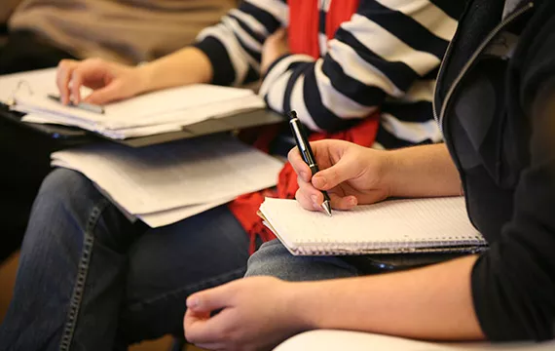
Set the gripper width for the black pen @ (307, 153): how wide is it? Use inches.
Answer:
0.4 in.
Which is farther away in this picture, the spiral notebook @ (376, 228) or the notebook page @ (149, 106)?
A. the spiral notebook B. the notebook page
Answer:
B
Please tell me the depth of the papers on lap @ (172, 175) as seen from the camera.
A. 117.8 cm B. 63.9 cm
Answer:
A
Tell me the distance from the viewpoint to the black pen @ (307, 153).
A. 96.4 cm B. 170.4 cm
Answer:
A
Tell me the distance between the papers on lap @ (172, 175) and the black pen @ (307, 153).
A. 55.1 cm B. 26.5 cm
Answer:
B
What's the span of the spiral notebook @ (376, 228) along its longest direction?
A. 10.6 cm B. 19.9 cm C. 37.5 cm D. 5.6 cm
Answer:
B
